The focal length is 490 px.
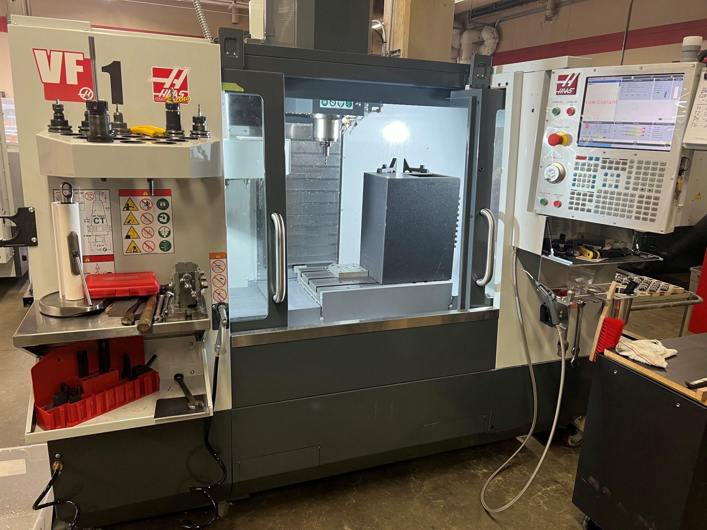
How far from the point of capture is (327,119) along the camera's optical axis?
2154mm

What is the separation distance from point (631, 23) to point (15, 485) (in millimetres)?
6791

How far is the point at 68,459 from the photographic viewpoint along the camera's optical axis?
64.2 inches

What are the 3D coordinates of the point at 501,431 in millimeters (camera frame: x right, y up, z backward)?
(693, -782, -2311)

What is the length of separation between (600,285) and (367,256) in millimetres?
1042

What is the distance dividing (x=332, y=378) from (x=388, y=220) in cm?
71

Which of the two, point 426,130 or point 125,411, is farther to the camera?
point 426,130

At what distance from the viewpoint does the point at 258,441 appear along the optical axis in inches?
73.4

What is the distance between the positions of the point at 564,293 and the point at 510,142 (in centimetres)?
71

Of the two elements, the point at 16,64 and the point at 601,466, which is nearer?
the point at 16,64

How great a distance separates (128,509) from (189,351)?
63 centimetres

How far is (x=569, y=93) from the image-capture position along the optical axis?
6.08ft

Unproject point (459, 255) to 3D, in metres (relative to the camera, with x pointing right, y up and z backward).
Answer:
(0.47, 0.04, -2.21)

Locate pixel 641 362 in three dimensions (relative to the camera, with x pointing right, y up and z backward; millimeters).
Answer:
(1032, -349, -1771)

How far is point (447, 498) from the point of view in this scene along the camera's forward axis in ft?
6.93

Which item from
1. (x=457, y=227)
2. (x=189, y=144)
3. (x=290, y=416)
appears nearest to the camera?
(x=189, y=144)

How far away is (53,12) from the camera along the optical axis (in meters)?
6.88

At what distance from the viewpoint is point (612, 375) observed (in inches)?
72.0

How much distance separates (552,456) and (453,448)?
0.55 m

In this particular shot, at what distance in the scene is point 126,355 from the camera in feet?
5.08

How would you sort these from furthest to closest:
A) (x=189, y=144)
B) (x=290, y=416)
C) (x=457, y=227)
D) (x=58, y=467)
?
1. (x=457, y=227)
2. (x=290, y=416)
3. (x=58, y=467)
4. (x=189, y=144)

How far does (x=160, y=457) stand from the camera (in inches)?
68.6

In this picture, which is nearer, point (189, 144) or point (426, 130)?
point (189, 144)
